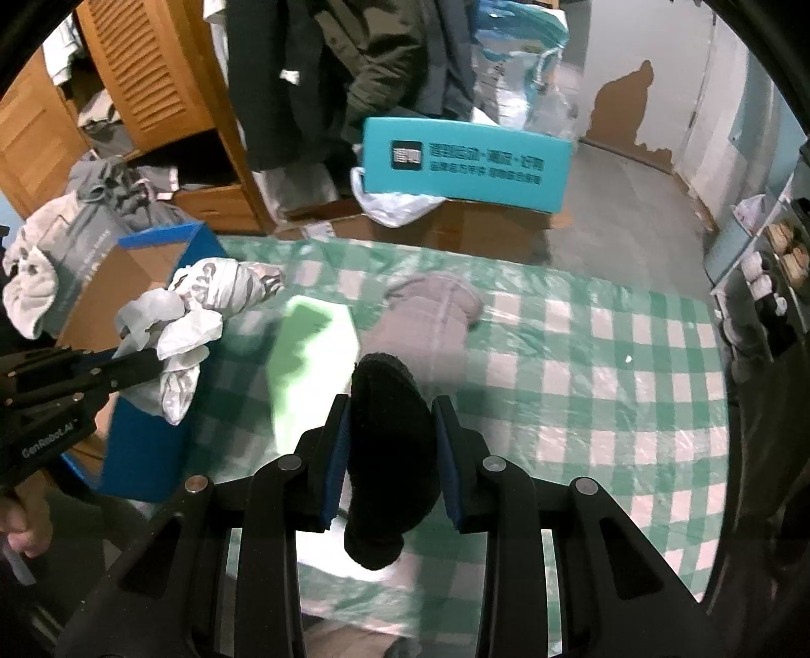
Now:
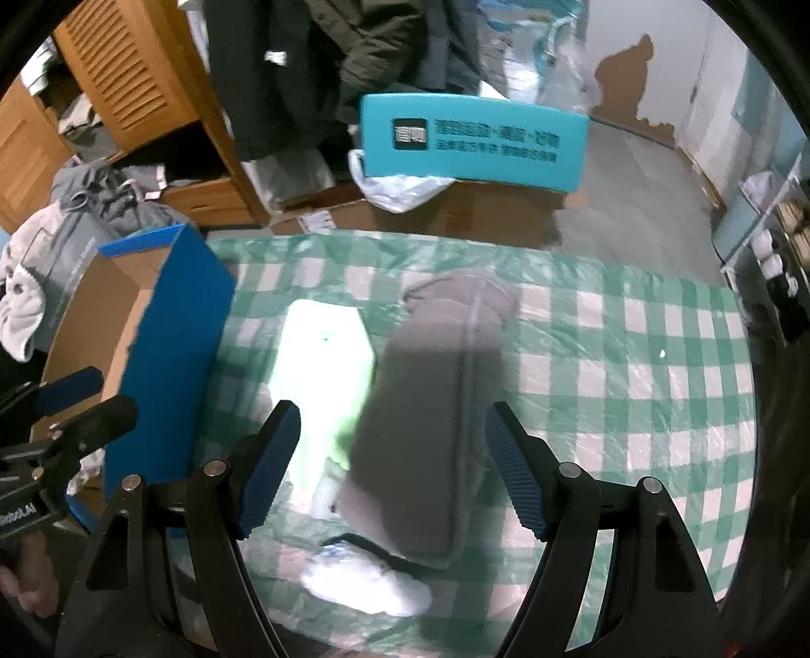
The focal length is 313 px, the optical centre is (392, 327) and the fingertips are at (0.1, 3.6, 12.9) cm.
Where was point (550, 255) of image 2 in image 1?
[521, 267]
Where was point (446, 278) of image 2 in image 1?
[420, 279]
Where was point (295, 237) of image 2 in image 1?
[297, 242]
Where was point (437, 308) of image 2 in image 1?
[412, 304]
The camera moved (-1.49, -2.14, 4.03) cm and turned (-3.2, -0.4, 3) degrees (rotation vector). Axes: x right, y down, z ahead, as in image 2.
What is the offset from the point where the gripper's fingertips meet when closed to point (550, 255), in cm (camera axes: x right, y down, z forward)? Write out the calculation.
Same point in image 1: (521, 267)
Lens distortion: too large to triangulate
Depth by eye ≈ 27.9 cm
Right of the camera ≈ 15.9 cm
Down from the camera ≈ -7.2 cm
From the fingertips = (right, down, depth) - fingertips = (15.9, -7.2, 27.9) - (0.1, 3.6, 12.9) = (15.8, -10.8, 15.0) cm
Between the fingers? no
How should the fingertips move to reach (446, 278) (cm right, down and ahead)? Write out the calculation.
Same point in image 1: (420, 279)
Lens distortion: small
Without the rotation = (420, 279) rotated by (3.2, 0.4, -3) degrees = (419, 259)
Parallax in x = 419 - 446 = -27 px
Pixels from centre = 419 - 392 = 27 px
Depth = (focal length · move right - pixels from centre · move ahead) / parallax = (313 · (-1.49) - 27 · 4.03) / (-27) = (-466.37 - 108.81) / (-27) = -575.18 / (-27) = 21.3 cm
Right of the camera = (x - centre x) · depth / focal length = (446 - 392) · 21.3 / 313 = 3.7 cm
Down from the camera = (y - centre y) · depth / focal length = (278 - 327) · 21.3 / 313 = -3.3 cm
From the fingertips = (right, down, depth) - fingertips = (3.7, -3.3, 21.3) - (0.1, 3.6, 12.9) = (3.6, -6.9, 8.4) cm
Between the fingers? no
